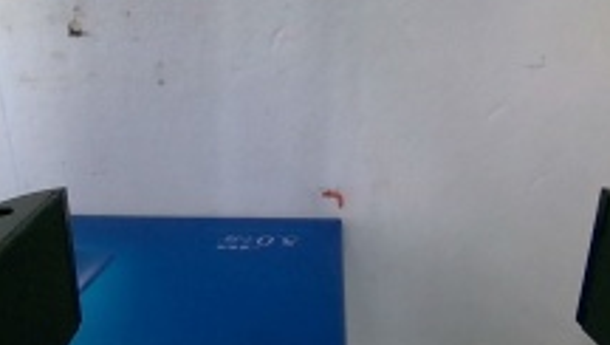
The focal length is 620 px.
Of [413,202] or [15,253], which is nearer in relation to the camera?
[15,253]

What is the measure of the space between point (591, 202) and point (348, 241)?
0.356ft

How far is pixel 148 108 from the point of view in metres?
0.273

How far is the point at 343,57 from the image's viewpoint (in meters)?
0.263

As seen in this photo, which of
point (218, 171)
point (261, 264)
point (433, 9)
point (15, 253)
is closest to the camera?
point (15, 253)

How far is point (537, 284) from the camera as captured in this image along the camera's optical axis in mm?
288

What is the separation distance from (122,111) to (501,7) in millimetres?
167

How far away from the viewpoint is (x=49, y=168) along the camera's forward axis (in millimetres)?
282

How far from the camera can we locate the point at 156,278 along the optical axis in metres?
0.222

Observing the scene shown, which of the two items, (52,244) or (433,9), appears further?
(433,9)

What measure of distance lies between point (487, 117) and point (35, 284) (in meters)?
0.218

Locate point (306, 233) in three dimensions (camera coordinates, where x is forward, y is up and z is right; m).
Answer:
(0.263, -0.026, 0.000)

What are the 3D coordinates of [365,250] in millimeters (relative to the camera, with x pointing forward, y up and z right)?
(287, -36, 28)

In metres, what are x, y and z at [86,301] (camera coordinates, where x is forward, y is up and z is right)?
(0.206, -0.044, -0.076)

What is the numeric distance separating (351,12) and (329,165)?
0.066 m

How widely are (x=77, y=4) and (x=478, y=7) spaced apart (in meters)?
0.167

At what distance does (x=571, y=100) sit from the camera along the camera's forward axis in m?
0.265

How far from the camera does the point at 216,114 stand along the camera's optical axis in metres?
0.272

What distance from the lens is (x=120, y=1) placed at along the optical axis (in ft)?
0.855

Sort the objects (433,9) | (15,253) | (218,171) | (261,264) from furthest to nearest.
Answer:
(218,171), (433,9), (261,264), (15,253)

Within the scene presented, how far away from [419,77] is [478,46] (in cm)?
2.7

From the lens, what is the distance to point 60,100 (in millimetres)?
273

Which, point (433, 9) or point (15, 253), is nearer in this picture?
point (15, 253)
